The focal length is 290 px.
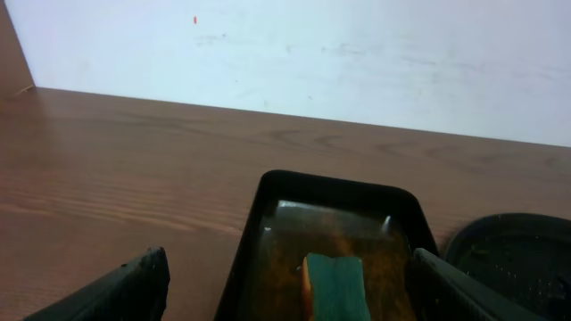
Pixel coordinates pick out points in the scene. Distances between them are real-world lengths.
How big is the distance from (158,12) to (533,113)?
756 mm

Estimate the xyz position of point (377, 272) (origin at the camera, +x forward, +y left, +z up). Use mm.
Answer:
(293, -91, -113)

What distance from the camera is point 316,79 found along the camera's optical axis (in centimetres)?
56.8

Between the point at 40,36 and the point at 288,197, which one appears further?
the point at 40,36

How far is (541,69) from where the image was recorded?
53.7 centimetres

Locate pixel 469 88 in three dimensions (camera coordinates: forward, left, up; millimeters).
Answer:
(561, -355, 142)

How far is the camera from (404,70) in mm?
550

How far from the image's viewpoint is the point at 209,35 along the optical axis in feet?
1.75

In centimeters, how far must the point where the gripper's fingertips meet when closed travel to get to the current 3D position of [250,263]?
20.4

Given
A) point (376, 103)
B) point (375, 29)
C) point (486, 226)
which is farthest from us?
point (376, 103)

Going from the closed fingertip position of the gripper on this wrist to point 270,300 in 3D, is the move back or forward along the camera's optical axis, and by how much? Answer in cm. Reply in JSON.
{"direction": "forward", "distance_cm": 16.2}

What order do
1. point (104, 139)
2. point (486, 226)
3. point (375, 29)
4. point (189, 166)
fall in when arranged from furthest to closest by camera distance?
point (375, 29) > point (104, 139) > point (189, 166) > point (486, 226)

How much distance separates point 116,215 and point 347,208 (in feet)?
0.90

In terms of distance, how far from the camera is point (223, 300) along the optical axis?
212 mm

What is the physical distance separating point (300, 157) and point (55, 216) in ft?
1.06

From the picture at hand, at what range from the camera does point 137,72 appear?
0.58 m

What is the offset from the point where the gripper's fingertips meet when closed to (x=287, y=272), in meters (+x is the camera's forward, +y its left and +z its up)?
(0.188, -0.001, -0.075)

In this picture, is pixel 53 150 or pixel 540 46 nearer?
pixel 53 150

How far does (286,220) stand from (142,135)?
0.996ft

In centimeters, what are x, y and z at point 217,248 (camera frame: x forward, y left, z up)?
(30.2, 7.4, -9.1)

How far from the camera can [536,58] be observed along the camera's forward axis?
527 mm

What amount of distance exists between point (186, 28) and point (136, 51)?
115 mm

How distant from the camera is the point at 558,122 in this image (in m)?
0.59

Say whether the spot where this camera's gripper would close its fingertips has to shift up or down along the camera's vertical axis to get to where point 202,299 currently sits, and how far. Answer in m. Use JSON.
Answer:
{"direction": "down", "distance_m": 0.088}

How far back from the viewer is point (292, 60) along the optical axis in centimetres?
55.0

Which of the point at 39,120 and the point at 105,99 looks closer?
the point at 39,120

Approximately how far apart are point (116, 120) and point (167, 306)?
397 mm
